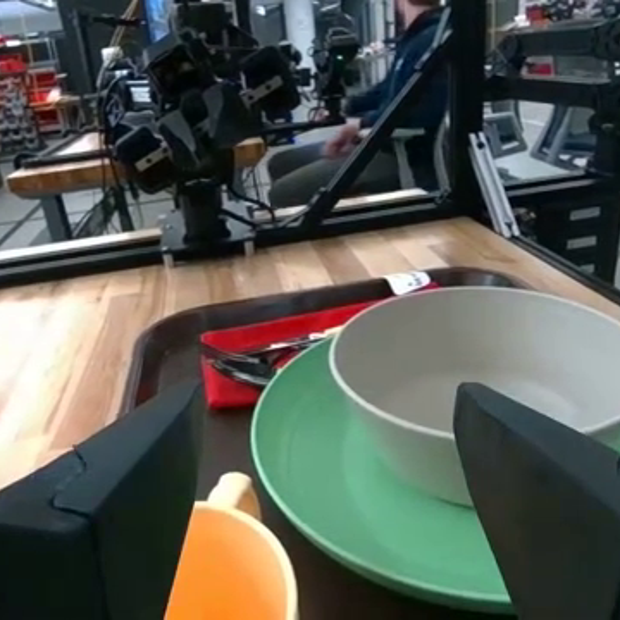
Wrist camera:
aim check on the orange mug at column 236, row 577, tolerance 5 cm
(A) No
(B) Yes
A
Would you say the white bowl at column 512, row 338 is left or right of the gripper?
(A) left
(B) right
B
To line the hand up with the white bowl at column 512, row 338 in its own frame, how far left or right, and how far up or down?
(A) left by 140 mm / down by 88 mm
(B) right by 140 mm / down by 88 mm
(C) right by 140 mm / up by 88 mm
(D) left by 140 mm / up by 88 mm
B
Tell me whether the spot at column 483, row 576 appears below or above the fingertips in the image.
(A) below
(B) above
A
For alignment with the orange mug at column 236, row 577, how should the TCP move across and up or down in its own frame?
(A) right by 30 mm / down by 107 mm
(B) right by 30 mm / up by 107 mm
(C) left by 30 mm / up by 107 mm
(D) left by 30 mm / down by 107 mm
D
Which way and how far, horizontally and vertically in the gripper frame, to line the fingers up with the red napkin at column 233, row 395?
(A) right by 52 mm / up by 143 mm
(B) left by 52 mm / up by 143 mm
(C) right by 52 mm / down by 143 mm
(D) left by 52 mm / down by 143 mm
D
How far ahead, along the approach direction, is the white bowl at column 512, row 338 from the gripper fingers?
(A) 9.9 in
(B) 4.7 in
A
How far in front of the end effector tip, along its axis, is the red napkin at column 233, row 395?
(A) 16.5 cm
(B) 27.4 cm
B
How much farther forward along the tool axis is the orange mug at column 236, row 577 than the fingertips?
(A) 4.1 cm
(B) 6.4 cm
B
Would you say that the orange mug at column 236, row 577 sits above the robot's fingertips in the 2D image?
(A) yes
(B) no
B
